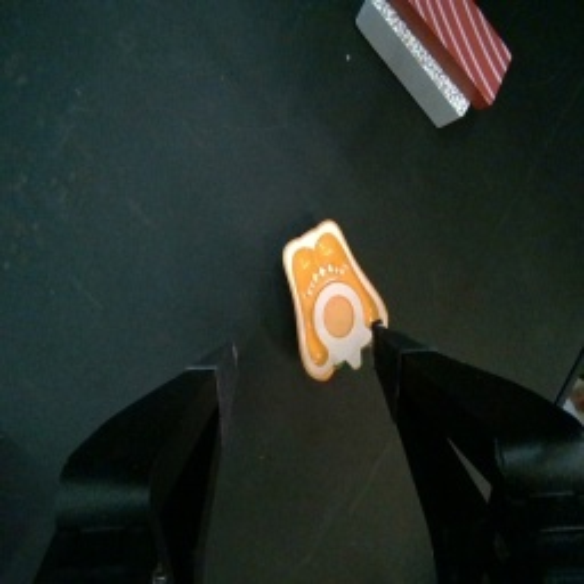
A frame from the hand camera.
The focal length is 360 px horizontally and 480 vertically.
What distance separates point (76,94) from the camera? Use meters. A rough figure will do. Approximately 0.17 meters
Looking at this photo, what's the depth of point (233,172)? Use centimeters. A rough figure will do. Approximately 19 centimeters
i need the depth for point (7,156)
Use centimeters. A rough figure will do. Approximately 17 centimeters
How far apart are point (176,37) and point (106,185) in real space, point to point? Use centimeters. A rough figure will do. Approximately 7 centimeters
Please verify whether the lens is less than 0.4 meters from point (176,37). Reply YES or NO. YES
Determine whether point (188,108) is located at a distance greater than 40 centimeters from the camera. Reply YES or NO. NO
